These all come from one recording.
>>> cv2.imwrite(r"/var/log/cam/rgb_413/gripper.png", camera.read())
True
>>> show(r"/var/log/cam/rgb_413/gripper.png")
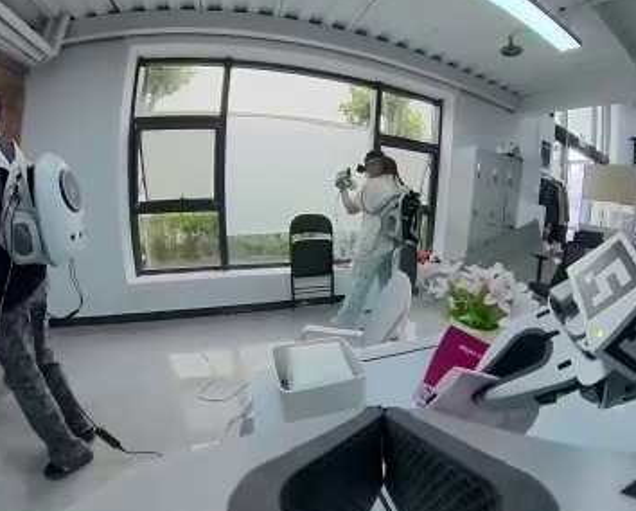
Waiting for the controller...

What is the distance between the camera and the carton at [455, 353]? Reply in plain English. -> I'd estimate 28 centimeters.
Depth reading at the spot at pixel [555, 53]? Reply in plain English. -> Its depth is about 175 centimeters.
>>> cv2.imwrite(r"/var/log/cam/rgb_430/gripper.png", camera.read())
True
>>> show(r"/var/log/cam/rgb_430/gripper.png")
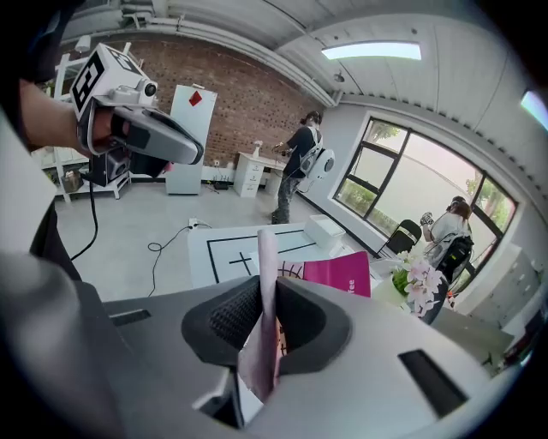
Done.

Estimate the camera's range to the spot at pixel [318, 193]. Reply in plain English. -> Maybe 318 centimeters.
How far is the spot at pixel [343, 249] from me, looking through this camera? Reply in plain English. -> I'd say 49 centimeters.
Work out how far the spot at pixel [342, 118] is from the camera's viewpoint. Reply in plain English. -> Close to 244 centimeters.
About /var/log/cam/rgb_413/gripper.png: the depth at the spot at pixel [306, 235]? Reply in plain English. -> Depth: 280 centimeters.
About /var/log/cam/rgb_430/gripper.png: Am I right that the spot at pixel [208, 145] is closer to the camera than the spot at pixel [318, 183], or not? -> yes
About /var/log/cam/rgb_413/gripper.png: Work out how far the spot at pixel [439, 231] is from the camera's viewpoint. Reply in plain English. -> 334 centimeters or so.
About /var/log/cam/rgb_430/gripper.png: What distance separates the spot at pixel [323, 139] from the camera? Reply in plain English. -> 293 centimeters.
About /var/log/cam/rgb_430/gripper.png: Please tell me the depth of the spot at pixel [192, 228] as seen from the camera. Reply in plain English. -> Close to 129 centimeters.
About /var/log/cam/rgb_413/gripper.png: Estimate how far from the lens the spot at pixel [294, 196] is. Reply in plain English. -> Maybe 300 centimeters.
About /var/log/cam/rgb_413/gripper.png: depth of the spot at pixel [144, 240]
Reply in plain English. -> Looks like 272 centimeters.
